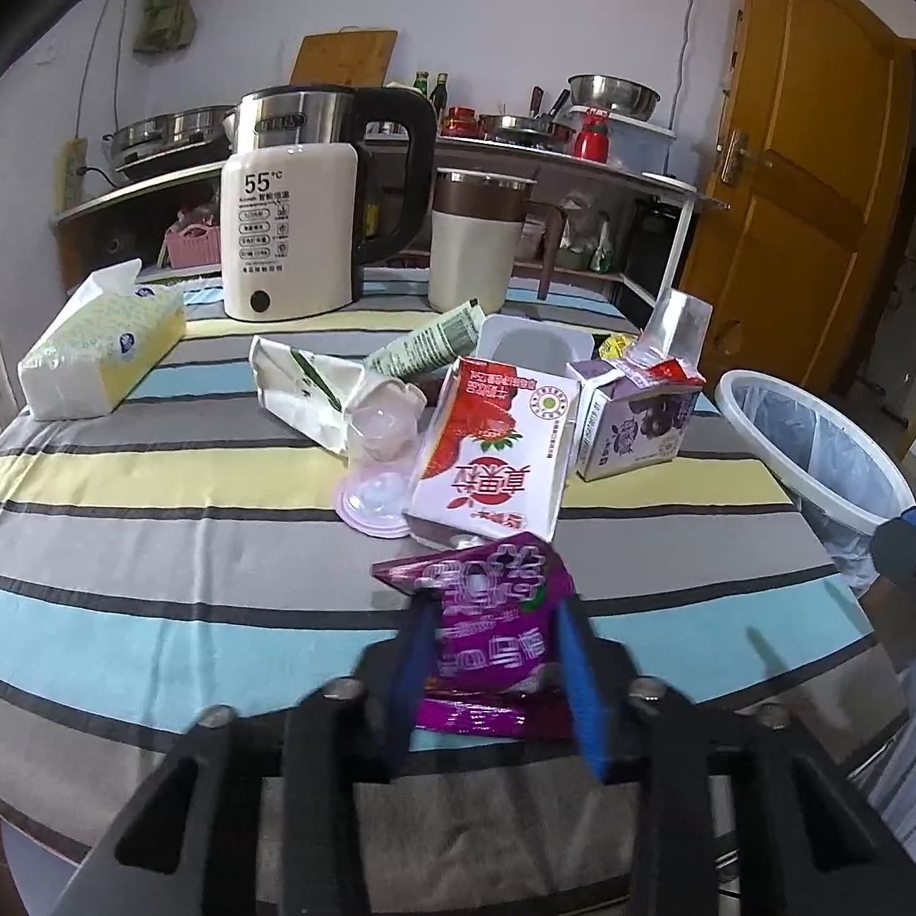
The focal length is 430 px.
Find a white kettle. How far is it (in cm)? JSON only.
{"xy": [290, 211], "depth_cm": 26.9}
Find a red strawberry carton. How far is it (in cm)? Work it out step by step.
Pixel: (494, 451)
Opposite edges: (424, 433), (569, 467)
Span in the image = sqrt((569 - 424)**2 + (467 - 433)**2) = 149 px
Physical span ~ 5.3 cm
Depth = focal length * physical span / span in the image = 430 * 5.3 / 149 = 15.3 cm
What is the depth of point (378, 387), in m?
0.175
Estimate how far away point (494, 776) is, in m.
0.108
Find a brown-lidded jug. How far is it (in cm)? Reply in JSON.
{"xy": [477, 239], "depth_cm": 32.1}
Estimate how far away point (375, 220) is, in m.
1.046
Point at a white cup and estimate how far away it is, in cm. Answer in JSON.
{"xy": [530, 346], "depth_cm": 22.7}
